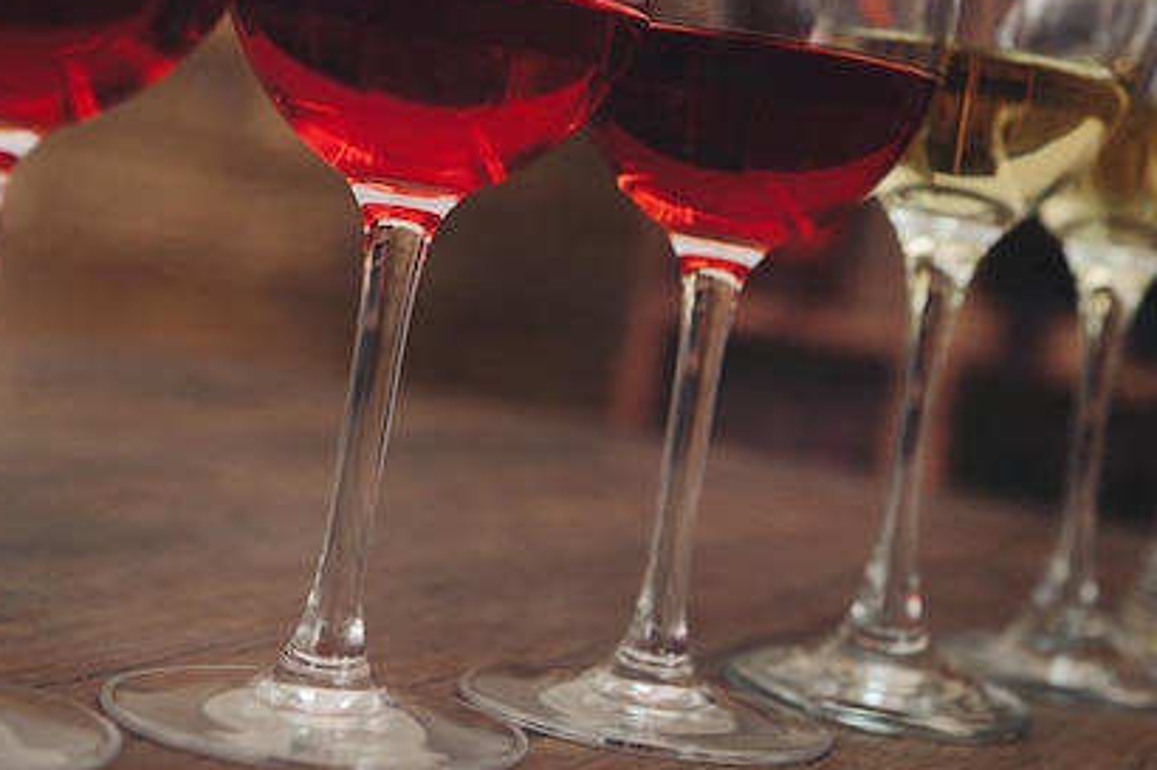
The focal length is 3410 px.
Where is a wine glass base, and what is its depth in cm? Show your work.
Location: (647, 715)
Edge pixels: (461, 686), (831, 743)
Apparent size = sqrt((831 - 461)**2 + (743 - 686)**2) = 374 px
True size ~ 7.3 cm
Depth = focal length * true size / apparent size = 3410 * 7.3 / 374 = 66.6 cm
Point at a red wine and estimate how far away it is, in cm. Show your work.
Location: (427, 63)
Edge pixels: (241, 38), (605, 86)
Apparent size = sqrt((605 - 241)**2 + (86 - 38)**2) = 367 px
True size ~ 6.7 cm
Depth = focal length * true size / apparent size = 3410 * 6.7 / 367 = 62.3 cm
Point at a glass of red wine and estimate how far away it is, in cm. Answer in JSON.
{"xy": [760, 108], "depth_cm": 68.0}
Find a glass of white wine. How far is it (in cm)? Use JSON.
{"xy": [991, 173], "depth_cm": 76.4}
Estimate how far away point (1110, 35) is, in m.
0.777
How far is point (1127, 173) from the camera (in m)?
0.848
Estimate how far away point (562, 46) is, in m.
0.626
